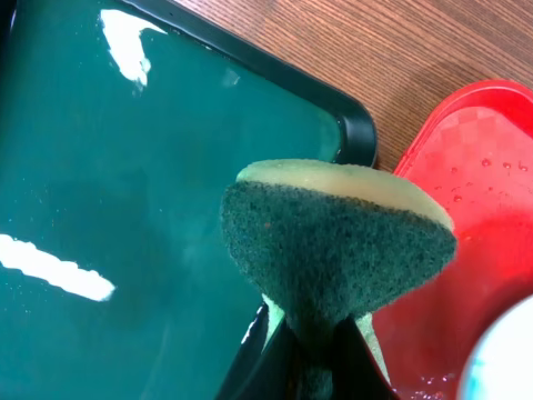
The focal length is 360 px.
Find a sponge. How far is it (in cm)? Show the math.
Pixel: (337, 232)
Opposite edges: (238, 178), (379, 307)
Apparent size = sqrt((379 - 238)^2 + (307 - 178)^2) = 191 px
True size ≈ 4.6 cm
Distance = focal length * true size / apparent size = 360 * 4.6 / 191 = 8.7 cm
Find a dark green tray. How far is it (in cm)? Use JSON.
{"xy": [108, 153], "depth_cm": 19.0}
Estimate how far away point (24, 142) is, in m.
0.181
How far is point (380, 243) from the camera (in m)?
0.083
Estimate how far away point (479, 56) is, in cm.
21.6
